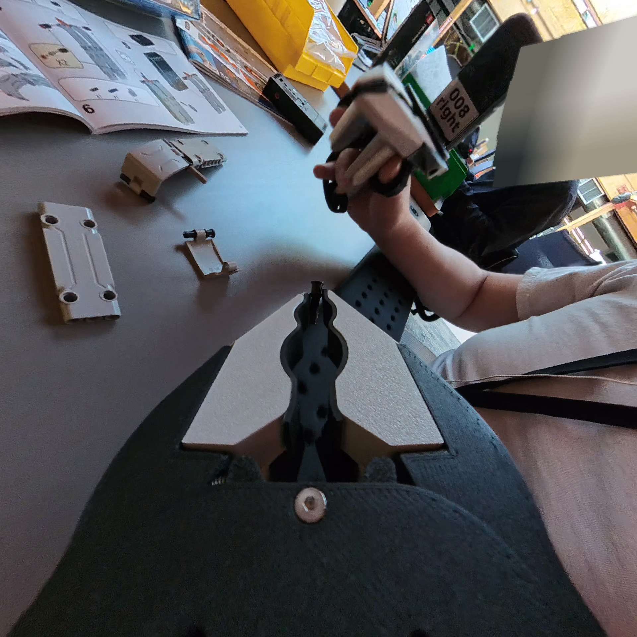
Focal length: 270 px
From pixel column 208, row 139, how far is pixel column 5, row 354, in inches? Approx. 10.2 in
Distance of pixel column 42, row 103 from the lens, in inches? Approx. 6.3 in
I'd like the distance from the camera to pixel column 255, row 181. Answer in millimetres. Approx. 300 mm
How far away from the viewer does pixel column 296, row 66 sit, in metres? Approx. 0.481 m
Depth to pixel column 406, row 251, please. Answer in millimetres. Approx. 349 mm
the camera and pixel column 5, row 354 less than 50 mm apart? No
